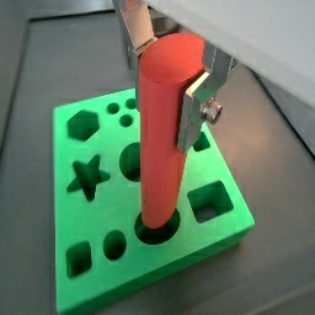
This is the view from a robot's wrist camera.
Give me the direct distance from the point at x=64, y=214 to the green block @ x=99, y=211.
~0.041 meters
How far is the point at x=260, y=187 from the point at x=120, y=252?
~0.232 meters
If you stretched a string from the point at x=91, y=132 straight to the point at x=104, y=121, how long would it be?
~0.048 meters
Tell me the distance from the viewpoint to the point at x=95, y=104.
~0.318 meters
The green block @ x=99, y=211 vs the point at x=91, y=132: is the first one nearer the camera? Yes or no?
yes
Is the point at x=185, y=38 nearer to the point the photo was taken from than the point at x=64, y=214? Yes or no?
yes
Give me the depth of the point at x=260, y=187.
~0.311 meters
